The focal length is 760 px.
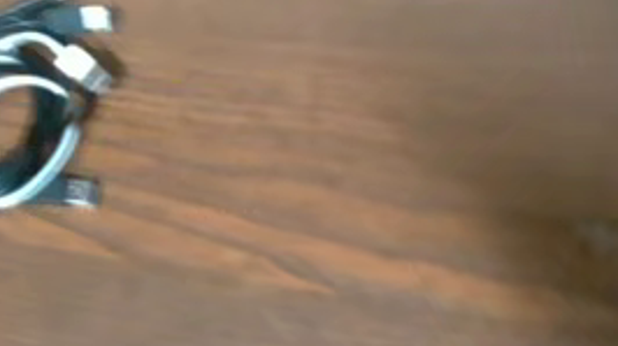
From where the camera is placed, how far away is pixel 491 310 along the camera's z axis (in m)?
0.32

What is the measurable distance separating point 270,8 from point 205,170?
9.8cm

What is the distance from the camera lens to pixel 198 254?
1.154 feet

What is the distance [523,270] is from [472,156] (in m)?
0.06

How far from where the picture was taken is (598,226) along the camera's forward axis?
331 mm

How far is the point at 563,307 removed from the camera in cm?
31.9

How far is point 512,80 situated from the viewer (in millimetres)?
365

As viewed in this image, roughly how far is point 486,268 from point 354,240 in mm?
58

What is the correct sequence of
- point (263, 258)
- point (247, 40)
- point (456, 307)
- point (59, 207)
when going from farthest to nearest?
point (247, 40)
point (59, 207)
point (263, 258)
point (456, 307)

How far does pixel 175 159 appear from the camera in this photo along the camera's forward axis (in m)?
0.37

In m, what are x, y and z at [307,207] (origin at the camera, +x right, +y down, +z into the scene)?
(-0.001, 0.016, 0.353)

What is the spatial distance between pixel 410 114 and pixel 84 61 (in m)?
0.17

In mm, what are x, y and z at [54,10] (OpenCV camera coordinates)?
(-139, -89, 404)

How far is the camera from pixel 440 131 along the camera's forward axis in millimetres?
359

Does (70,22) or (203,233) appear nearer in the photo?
(203,233)

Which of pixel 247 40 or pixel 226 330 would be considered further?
pixel 247 40

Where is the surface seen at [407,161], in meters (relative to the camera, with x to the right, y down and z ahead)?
(0.045, -0.005, 0.355)

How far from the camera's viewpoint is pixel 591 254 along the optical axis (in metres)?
0.33

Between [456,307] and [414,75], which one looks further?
[414,75]

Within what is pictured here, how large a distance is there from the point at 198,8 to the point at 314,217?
0.459ft

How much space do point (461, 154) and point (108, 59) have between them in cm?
19.4

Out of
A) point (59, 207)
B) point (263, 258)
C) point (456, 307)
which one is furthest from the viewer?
point (59, 207)

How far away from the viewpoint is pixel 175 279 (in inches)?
13.69
